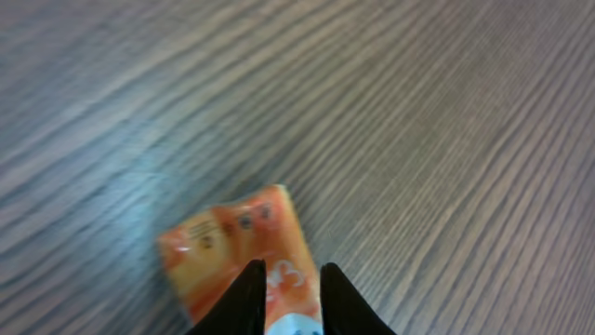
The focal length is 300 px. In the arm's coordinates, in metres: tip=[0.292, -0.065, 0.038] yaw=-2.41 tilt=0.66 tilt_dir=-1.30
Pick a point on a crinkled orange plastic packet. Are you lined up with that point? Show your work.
Crinkled orange plastic packet: at (244, 231)
Spot straight below the gripper: (280, 268)
Offset right in the picture ≈ -0.013 m
Offset up in the picture ≈ 0.013 m
Picture right, in the arm's axes = (cos(yaw), sin(yaw)) = (cos(-2.41), sin(-2.41)) = (-0.744, -0.668)
Picture up, in the arm's axes = (-sin(yaw), cos(yaw)) = (0.668, -0.744)
Move = offset right × picture right + offset up × picture up = -0.013 × (-0.744, -0.668) + 0.013 × (0.668, -0.744) = (0.018, -0.001) m
Target = tip + move = (0.292, -0.065) + (0.018, -0.001) = (0.310, -0.066) m
Distance to move = √(0.018² + (-0.001)²) = 0.018 m
Lined up (within 0.02 m)? 0.018 < 0.02, so yes
